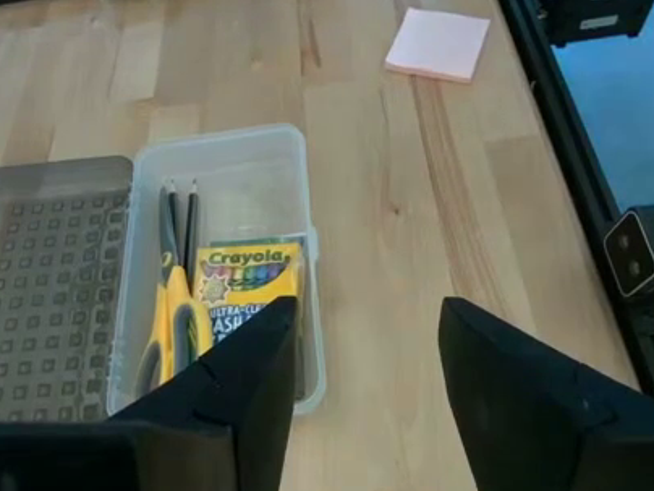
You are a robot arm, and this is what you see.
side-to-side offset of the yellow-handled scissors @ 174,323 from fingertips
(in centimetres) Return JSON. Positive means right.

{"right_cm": -10.1}

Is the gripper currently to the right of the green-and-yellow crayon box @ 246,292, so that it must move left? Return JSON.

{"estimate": true}

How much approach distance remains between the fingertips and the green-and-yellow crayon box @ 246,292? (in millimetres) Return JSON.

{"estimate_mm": 205}

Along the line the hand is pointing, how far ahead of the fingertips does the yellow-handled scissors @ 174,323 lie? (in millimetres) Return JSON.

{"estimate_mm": 190}

